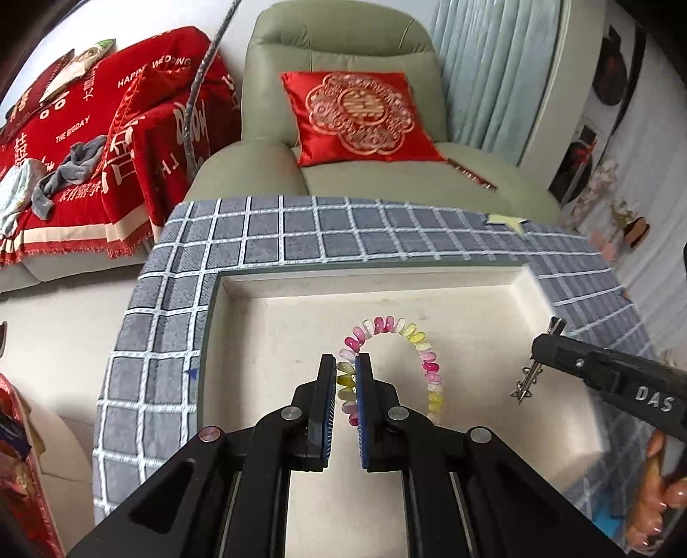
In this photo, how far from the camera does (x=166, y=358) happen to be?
16.7 centimetres

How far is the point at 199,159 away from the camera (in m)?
0.73

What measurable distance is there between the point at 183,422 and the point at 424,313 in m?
0.20

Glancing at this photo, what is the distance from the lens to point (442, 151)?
2.442 ft

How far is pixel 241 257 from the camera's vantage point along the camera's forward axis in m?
0.24

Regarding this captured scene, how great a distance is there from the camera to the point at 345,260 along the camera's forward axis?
250mm

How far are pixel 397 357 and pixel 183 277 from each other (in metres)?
0.20

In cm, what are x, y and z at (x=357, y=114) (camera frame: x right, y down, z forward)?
(3.0, -47.9, 59.3)

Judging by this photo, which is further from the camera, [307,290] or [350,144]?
[350,144]

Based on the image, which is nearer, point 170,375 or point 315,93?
point 170,375

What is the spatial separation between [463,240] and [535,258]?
0.400 ft

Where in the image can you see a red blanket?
(85, 129)

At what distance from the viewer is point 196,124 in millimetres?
664

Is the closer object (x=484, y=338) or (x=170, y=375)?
(x=170, y=375)

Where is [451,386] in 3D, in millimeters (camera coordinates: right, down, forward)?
(77, 68, 176)

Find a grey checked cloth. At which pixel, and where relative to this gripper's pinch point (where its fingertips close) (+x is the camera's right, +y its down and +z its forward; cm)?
(300, 232), offset (-4.8, -9.9, 14.1)

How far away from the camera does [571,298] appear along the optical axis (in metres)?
0.26

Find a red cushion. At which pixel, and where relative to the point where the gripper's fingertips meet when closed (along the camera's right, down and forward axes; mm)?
(361,116), offset (40, -511, 465)

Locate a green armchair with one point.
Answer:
[343,55]

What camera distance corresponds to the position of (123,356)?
6.08 inches

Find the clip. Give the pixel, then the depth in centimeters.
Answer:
(530, 377), 13.6 centimeters

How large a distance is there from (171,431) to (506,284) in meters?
0.33

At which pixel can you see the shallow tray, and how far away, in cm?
(266, 326), 19.2 cm
